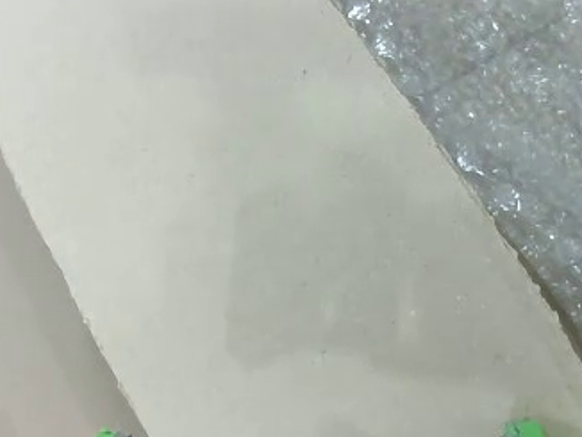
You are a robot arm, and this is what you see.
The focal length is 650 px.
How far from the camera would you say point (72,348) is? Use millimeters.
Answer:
236 mm
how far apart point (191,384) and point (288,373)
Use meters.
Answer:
0.028 m
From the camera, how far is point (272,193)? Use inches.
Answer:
6.1 in
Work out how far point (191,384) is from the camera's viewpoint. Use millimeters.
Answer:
166 mm
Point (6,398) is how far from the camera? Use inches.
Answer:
9.3 in
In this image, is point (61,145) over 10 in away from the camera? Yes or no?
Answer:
no
